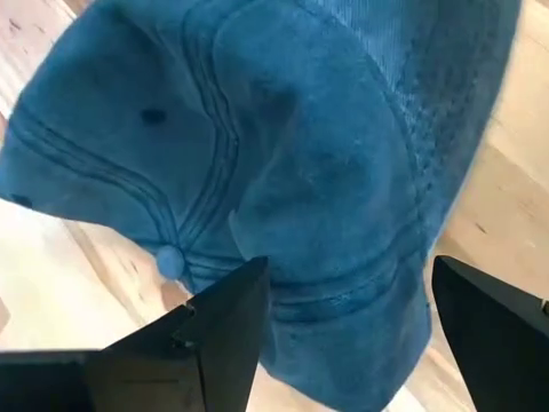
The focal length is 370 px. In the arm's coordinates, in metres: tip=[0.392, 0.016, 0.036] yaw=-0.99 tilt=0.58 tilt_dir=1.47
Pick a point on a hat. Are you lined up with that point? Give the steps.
Hat: pixel (292, 149)
Going straight down, the gripper lands at: (359, 269)
Gap right in the picture ≈ -0.017 m
Gap up in the picture ≈ 0.035 m
Picture right, in the arm's axes = (cos(yaw), sin(yaw)) = (cos(-0.99), sin(-0.99)) = (0.549, -0.836)
Picture up, in the arm's axes = (-sin(yaw), cos(yaw)) = (0.836, 0.549)
Move = gap right × picture right + gap up × picture up = -0.017 × (0.549, -0.836) + 0.035 × (0.836, 0.549) = (0.020, 0.033) m
Goal = tip + move = (0.392, 0.016) + (0.020, 0.033) = (0.412, 0.049) m
Length of the move = √(0.020² + 0.033²) = 0.039 m
Lined up (within 0.02 m)? 0.039 ≥ 0.02, so no
